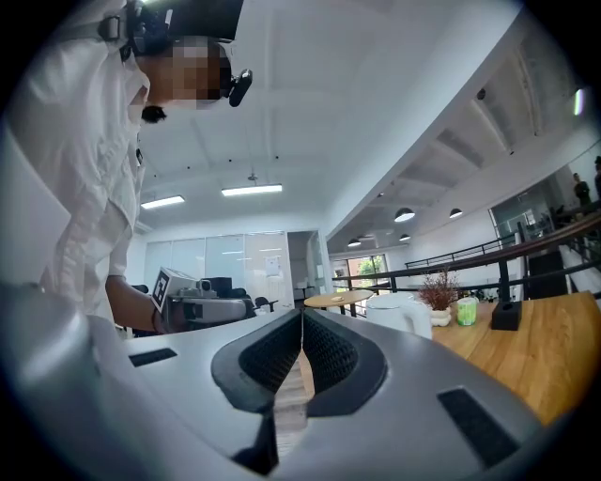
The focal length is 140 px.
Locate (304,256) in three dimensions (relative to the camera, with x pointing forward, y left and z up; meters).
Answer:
(5.458, -0.109, -0.652)

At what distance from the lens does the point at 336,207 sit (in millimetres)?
3156

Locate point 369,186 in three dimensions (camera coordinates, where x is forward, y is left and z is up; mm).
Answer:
(1904, -993, 775)

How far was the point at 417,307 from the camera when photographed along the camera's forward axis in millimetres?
232

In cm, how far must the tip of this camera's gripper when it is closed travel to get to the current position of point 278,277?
355.3

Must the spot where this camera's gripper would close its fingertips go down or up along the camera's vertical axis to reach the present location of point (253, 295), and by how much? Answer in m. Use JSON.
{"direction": "down", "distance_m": 1.332}

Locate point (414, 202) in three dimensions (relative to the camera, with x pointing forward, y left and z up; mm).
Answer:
(4878, -4657, 1520)

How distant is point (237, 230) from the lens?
11.951 feet

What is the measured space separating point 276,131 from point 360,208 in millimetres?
2188

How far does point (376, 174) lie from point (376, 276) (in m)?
1.50

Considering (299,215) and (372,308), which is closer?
(372,308)

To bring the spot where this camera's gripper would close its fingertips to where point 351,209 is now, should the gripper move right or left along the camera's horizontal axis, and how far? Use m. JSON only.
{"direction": "right", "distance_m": 0.924}

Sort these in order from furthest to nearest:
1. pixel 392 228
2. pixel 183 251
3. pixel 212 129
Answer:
pixel 392 228 > pixel 183 251 > pixel 212 129

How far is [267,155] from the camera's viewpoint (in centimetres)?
287.5

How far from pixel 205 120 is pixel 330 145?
2.57 metres

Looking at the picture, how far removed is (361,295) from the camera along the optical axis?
5.605 feet

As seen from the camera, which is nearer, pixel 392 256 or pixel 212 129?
pixel 212 129

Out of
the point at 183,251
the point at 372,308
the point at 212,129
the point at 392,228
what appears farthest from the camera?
the point at 392,228

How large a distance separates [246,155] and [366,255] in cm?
596.6

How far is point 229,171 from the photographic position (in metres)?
3.00

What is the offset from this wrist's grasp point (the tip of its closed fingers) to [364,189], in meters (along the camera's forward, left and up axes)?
(1.926, -0.982, 0.827)

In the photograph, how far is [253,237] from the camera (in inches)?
144.34

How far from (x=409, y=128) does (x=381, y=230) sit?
5.74m

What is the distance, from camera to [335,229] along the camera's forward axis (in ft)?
11.48

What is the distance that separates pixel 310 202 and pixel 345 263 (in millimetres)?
3324

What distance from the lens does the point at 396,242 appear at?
6117mm

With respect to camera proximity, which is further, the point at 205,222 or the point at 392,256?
the point at 392,256
